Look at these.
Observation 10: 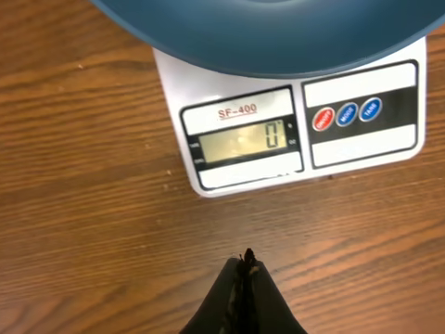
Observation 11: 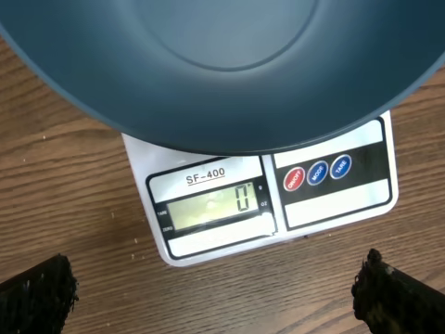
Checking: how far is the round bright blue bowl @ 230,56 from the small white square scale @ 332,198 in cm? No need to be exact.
10 centimeters.
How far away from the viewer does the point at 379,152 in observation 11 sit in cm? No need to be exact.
18 centimeters.
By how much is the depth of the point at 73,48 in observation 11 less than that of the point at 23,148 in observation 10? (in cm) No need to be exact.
11 centimeters.
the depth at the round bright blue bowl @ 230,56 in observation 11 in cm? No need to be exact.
15 centimeters.
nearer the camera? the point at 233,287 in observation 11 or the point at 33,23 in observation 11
The point at 33,23 in observation 11.
